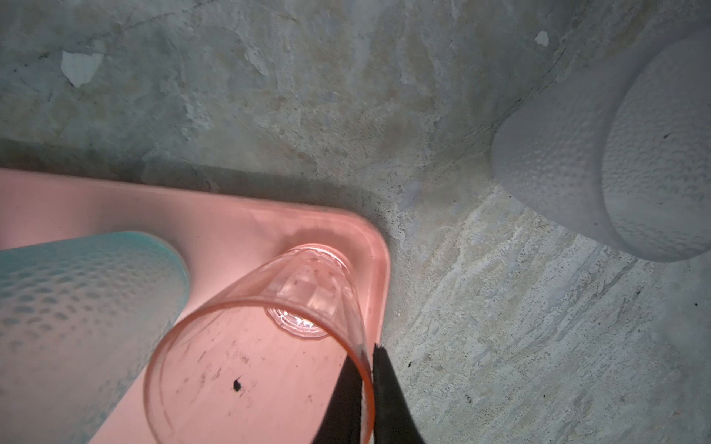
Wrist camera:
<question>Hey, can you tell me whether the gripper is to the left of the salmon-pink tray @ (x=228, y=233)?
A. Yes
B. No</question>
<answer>B</answer>
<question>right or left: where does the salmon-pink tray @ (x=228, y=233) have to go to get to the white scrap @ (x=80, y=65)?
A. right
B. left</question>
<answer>B</answer>
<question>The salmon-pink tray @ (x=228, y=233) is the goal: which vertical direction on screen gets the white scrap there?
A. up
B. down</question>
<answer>B</answer>
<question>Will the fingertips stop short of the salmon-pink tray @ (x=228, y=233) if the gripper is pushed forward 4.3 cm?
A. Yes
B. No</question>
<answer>A</answer>
